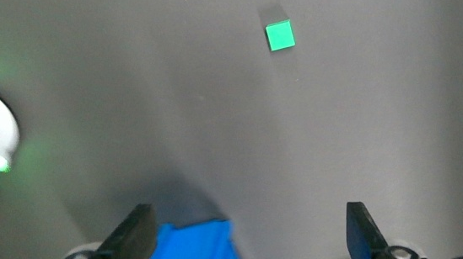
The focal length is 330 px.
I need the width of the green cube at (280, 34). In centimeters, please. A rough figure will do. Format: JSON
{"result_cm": 4}
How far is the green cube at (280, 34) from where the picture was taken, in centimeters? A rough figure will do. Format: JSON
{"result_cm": 47}
